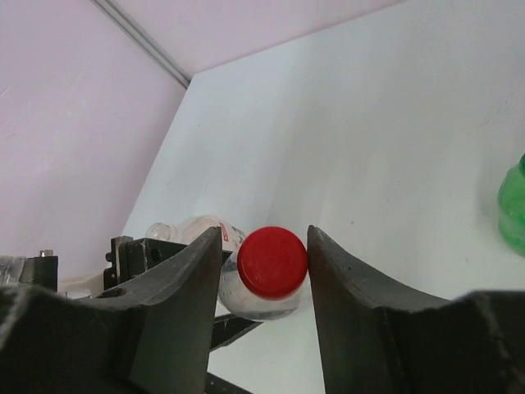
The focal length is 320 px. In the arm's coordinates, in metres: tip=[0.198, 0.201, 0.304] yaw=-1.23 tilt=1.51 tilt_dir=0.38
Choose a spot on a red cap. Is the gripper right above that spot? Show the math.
Red cap: pixel (272, 258)
Spot straight below the gripper: (419, 340)
Offset right in the picture ≈ 0.007 m (measured in the arm's xy plane; from this camera angle, the point appears left of the landing spot)
Offset up in the picture ≈ -0.015 m (measured in the arm's xy plane; from this camera angle, the point appears above the landing spot)
Picture right, in the arm's axes = (cos(yaw), sin(yaw)) = (cos(-1.23), sin(-1.23)) = (0.334, -0.942)
Picture up, in the arm's axes = (-sin(yaw), cos(yaw)) = (0.942, 0.334)
Move = offset right × picture right + offset up × picture up = 0.007 × (0.334, -0.942) + (-0.015) × (0.942, 0.334) = (-0.012, -0.012) m
Target = tip + move = (0.198, 0.201) + (-0.012, -0.012) = (0.186, 0.189) m
Length of the move = √((-0.012)² + (-0.012)²) = 0.017 m
Lined up (within 0.02 m)? 0.017 < 0.02, so yes
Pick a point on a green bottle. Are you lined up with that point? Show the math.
Green bottle: pixel (511, 196)
Spot straight below the gripper: (419, 340)
Offset right in the picture ≈ 0.119 m
Offset up in the picture ≈ 0.078 m
Picture right, in the arm's axes = (cos(yaw), sin(yaw)) = (cos(-1.23), sin(-1.23)) = (0.334, -0.942)
Picture up, in the arm's axes = (-sin(yaw), cos(yaw)) = (0.942, 0.334)
Move = offset right × picture right + offset up × picture up = 0.119 × (0.334, -0.942) + 0.078 × (0.942, 0.334) = (0.113, -0.086) m
Target = tip + move = (0.198, 0.201) + (0.113, -0.086) = (0.311, 0.115) m
Length of the move = √(0.113² + (-0.086)²) = 0.142 m
Lined up (within 0.02 m)? 0.142 ≥ 0.02, so no
